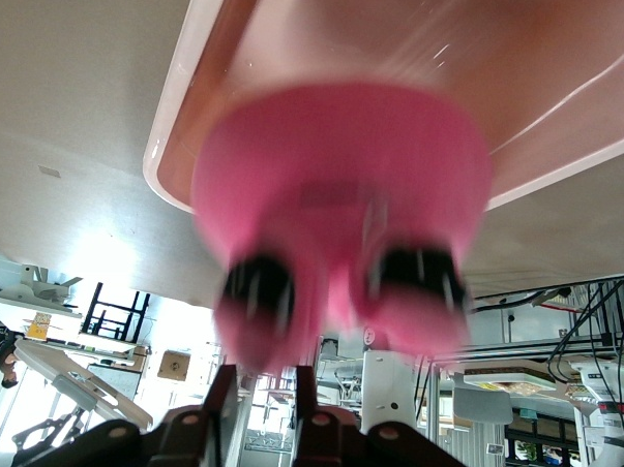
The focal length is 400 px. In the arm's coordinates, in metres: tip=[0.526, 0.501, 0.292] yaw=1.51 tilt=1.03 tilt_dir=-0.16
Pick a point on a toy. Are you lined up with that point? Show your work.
Toy: at (339, 194)
Going straight down, the gripper lands at: (291, 255)
Offset right in the image ≈ 0.019 m
Offset up in the image ≈ -0.006 m (measured in the arm's xy plane; from this camera angle, the point appears above the landing spot)
Image right, in the arm's axes = (cos(yaw), sin(yaw)) = (cos(1.51), sin(1.51)) = (0.061, 0.998)
Image up, in the arm's axes = (-sin(yaw), cos(yaw)) = (-0.998, 0.061)
Move = offset right · image right + offset up · image up = 0.019 · (0.061, 0.998) + (-0.006) · (-0.998, 0.061) = (0.007, 0.019) m
New position = tip + move = (0.526, 0.501) + (0.007, 0.019) = (0.533, 0.520) m
Distance to move = √(0.007² + 0.019²) = 0.02025 m
Lined up (within 0.02 m)? 0.02025 ≥ 0.02, so no
